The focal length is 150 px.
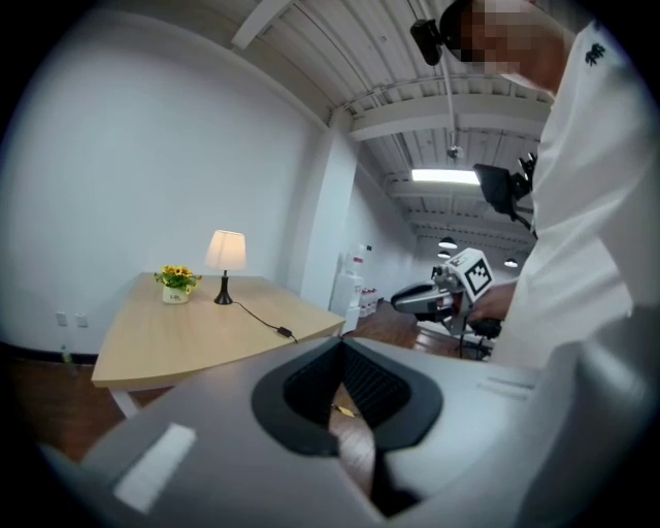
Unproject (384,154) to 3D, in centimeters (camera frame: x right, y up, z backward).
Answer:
(93.6, 195.5, -239.3)

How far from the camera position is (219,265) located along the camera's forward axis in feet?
1.931

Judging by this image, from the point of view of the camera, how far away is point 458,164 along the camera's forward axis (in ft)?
6.195

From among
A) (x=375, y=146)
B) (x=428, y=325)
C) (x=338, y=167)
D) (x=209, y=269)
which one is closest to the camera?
(x=209, y=269)

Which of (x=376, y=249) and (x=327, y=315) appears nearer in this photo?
(x=327, y=315)

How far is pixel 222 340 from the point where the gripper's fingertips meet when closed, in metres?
0.516

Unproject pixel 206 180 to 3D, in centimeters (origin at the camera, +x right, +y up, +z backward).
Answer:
(-90.1, 58.8, -86.4)

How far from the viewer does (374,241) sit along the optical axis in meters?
3.163

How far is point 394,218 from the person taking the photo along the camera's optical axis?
385.6cm

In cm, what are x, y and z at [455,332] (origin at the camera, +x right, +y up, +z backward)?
(24.4, -13.9, -24.5)

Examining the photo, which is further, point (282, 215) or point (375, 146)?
point (375, 146)

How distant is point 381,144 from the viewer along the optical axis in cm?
216.3

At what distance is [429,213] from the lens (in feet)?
13.821

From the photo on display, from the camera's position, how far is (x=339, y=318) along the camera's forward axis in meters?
0.844

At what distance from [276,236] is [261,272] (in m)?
0.374

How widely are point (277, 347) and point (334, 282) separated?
167.8 cm

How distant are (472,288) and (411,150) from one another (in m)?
2.847

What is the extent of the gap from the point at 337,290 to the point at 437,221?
13.168 feet

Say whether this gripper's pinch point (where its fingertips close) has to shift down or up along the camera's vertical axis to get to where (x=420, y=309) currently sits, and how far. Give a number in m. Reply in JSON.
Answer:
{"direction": "down", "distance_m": 0.032}

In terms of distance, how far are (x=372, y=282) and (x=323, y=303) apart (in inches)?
73.43

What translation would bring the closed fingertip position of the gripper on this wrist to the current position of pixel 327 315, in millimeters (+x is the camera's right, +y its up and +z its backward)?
(-34, -244, -744)

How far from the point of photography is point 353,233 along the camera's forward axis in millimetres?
2504

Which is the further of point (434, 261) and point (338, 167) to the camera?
point (434, 261)

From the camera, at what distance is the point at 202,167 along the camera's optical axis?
812 millimetres

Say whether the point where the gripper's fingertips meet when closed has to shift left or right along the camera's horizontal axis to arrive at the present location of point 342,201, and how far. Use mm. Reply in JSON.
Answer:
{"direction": "right", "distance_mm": 121}

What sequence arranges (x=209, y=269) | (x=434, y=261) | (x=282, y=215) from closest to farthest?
(x=209, y=269) < (x=282, y=215) < (x=434, y=261)

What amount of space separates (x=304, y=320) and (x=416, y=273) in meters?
5.063
